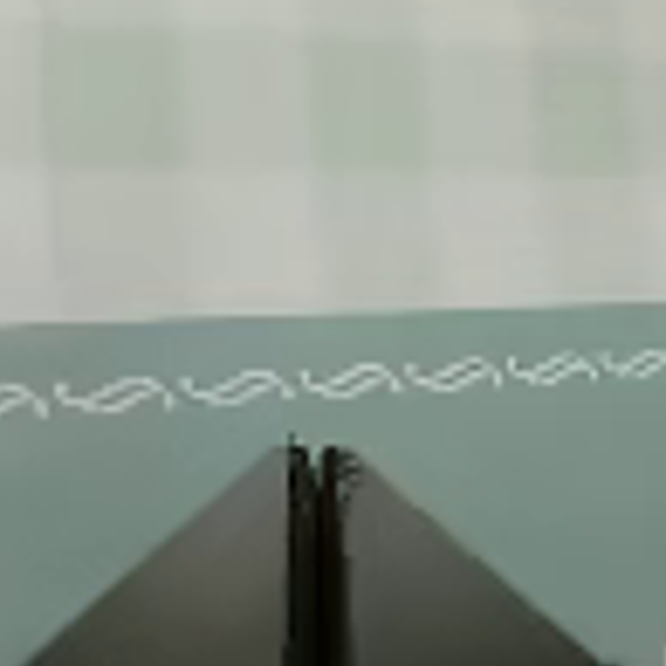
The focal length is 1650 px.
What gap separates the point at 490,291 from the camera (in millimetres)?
474

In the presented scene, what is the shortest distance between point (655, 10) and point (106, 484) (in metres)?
0.236

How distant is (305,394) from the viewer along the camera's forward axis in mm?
441

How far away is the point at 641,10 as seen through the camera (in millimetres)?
514

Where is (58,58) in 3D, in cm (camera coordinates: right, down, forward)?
(-6.9, -6.9, 41.3)

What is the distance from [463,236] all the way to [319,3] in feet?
0.255

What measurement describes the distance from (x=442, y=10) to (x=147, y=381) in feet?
0.471

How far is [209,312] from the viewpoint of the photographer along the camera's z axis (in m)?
0.428

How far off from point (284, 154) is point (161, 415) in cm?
7.9

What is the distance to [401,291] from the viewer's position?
0.459 meters

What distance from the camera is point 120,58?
1.385 ft

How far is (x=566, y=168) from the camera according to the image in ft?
1.616

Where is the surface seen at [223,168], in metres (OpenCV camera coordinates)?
(-0.029, -0.044, 0.434)

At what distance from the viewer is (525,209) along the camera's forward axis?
483mm

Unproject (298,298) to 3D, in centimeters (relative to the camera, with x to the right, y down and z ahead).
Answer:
(-0.9, -0.9, 44.2)

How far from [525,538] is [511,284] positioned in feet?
0.239

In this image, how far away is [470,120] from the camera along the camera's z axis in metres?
0.476

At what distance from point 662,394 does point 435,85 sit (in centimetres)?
11.8
